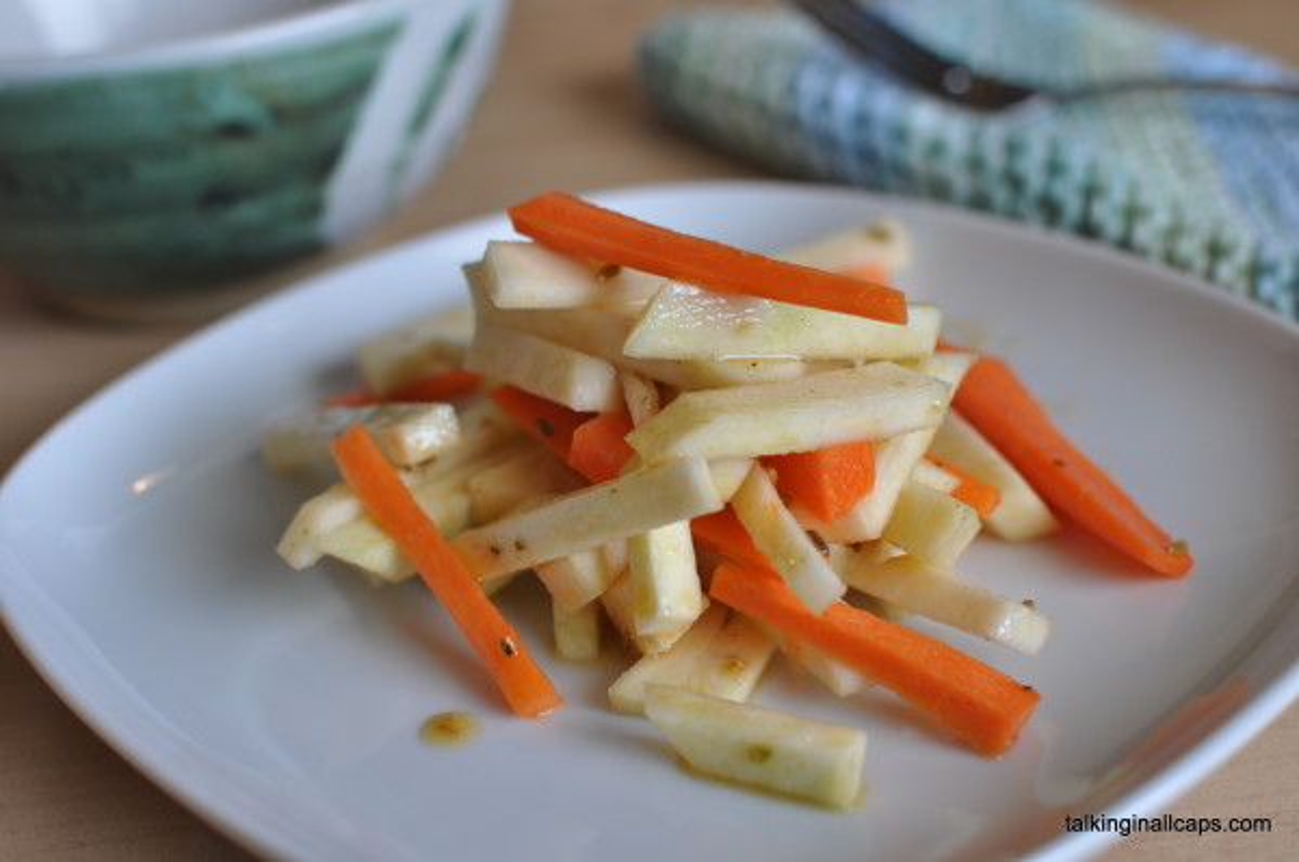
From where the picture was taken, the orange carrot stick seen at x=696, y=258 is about 31.3 centimeters away.
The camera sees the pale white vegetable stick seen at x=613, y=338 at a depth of 31.8 centimeters.
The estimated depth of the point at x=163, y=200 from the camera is 40.7 centimeters.
